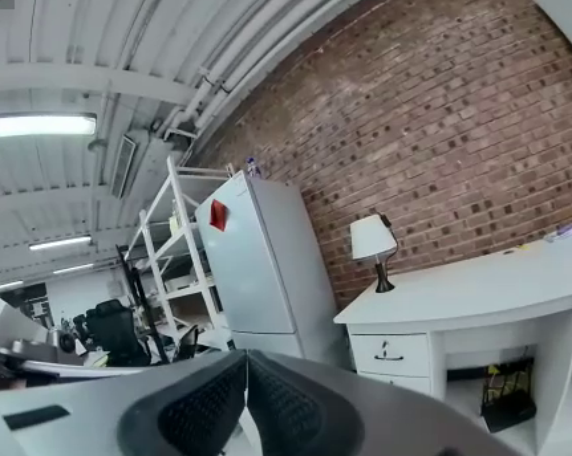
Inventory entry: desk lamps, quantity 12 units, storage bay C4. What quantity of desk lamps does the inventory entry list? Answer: 12 units
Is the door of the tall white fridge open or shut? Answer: Shut
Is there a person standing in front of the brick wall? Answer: No, nobody is standing in front of the brick wall.
Is the lamp at (373, 240) nearer to the camera than point (231, 163), or the other way round? Answer: the lamp at (373, 240)
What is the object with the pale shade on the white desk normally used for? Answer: Giving light
